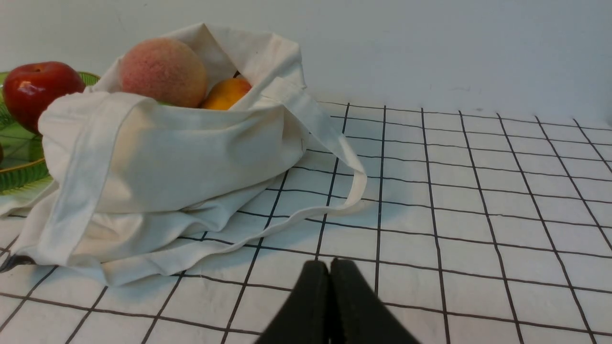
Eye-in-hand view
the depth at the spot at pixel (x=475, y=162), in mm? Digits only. 478
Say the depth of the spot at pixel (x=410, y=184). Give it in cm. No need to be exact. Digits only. 44
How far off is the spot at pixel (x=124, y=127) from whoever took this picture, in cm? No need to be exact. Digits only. 30
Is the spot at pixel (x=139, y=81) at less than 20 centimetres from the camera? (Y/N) N
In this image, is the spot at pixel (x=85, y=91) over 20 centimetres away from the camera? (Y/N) Y
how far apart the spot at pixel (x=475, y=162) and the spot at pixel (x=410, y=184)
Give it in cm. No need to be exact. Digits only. 9
